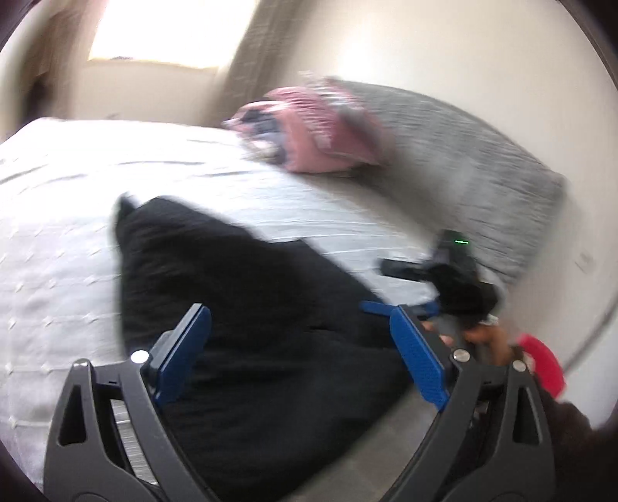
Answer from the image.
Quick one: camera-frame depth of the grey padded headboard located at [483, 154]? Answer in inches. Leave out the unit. 31.4
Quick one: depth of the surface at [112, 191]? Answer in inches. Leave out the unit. 16.7
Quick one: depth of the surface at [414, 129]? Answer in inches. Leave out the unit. 41.5
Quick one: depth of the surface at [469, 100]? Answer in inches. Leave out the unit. 33.0
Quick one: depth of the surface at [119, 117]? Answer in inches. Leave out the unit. 61.3
